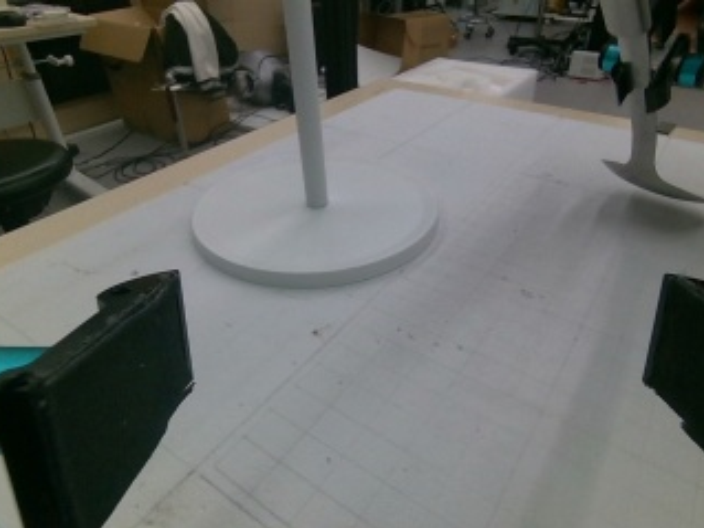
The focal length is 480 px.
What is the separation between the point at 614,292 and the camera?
324 mm

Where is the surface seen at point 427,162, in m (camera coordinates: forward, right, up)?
(0.512, 0.081, 0.109)

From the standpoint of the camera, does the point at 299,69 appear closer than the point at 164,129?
Yes

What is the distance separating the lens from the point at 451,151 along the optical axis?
534 millimetres

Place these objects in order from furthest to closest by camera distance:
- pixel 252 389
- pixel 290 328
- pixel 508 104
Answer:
pixel 508 104 > pixel 290 328 > pixel 252 389

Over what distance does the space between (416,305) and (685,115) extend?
116.70 inches

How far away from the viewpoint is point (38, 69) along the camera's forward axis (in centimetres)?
213.7

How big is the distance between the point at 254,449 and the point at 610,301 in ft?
0.81

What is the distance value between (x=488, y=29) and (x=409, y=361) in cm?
441.9

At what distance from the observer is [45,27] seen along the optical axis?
128.6cm

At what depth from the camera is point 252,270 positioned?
34.1cm

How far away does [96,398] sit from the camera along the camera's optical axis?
0.206ft

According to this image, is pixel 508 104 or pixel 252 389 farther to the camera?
pixel 508 104

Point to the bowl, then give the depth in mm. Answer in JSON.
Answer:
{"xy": [656, 182], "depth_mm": 383}

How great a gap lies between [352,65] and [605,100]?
2.02 metres

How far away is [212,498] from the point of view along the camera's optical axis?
0.707 feet

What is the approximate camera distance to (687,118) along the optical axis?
8.246 ft

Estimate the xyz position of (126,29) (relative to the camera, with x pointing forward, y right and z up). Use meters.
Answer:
(1.985, -0.921, 0.959)
